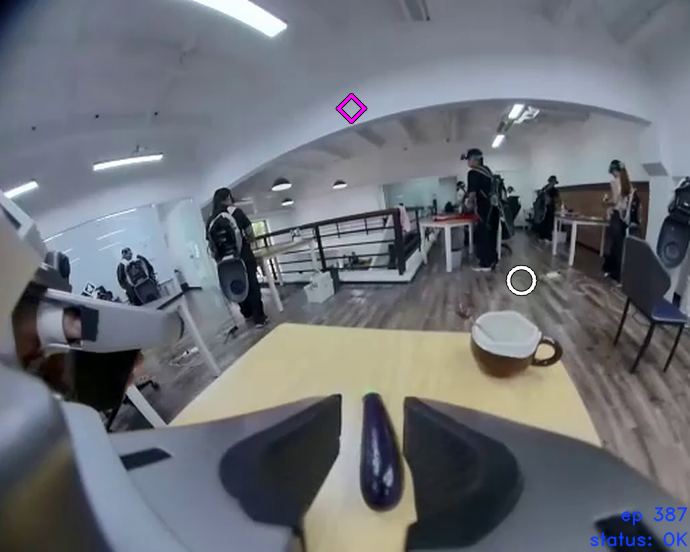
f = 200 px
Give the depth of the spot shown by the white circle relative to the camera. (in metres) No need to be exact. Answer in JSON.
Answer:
{"result_m": 2.1}
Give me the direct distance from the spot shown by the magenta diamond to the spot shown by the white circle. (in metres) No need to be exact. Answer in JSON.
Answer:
{"result_m": 3.2}
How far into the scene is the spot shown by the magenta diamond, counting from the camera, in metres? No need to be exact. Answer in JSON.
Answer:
{"result_m": 2.4}
